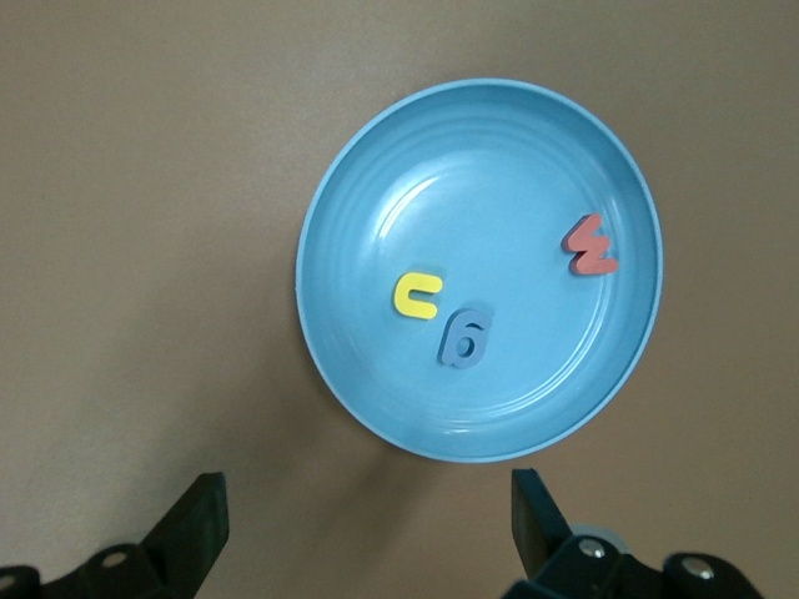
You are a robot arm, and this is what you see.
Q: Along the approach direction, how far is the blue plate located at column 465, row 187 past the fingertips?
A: Approx. 10.9 cm.
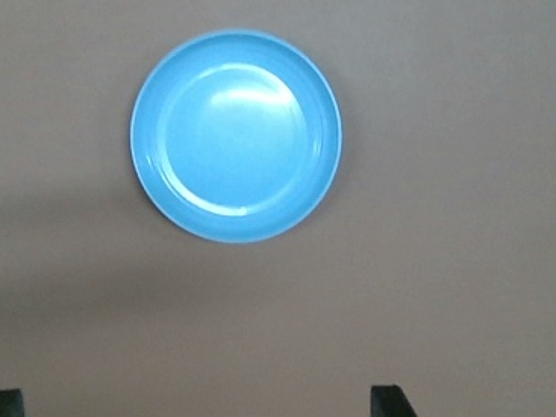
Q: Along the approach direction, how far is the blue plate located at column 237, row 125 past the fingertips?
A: Approx. 41.3 cm.
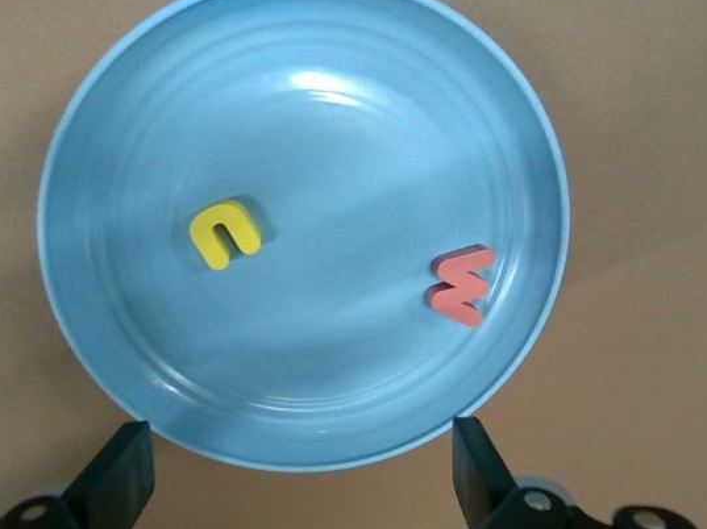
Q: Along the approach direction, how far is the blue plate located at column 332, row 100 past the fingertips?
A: Approx. 4.2 cm.
